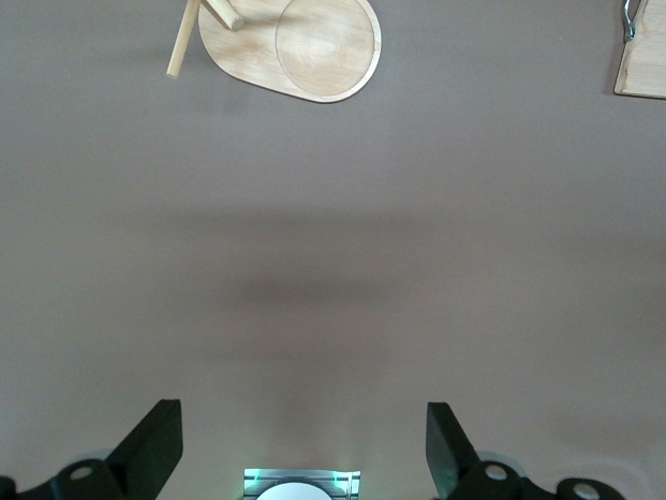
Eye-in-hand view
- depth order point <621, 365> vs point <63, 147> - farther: point <621, 365>
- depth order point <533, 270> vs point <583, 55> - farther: point <533, 270>
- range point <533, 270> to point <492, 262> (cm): 6.4
